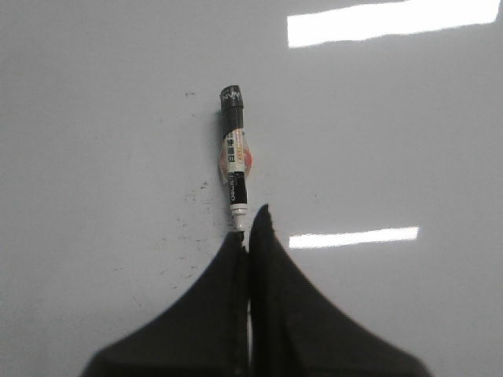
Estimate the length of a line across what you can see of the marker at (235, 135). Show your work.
Real size: about 12.4 cm
Endpoints: (235, 85), (235, 225)
Size in pixels = 225 - 85 = 140 px
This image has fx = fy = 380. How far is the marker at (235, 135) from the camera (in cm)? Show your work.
Depth = focal length * real size / size in pixels = 380 * 12.4 / 140 = 33.7 cm
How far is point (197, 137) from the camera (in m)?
0.362
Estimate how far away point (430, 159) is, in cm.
34.9
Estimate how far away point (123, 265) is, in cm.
33.7
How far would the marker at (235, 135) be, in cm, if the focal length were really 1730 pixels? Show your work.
Depth = focal length * real size / size in pixels = 1730 * 12.4 / 140 = 153.2 cm
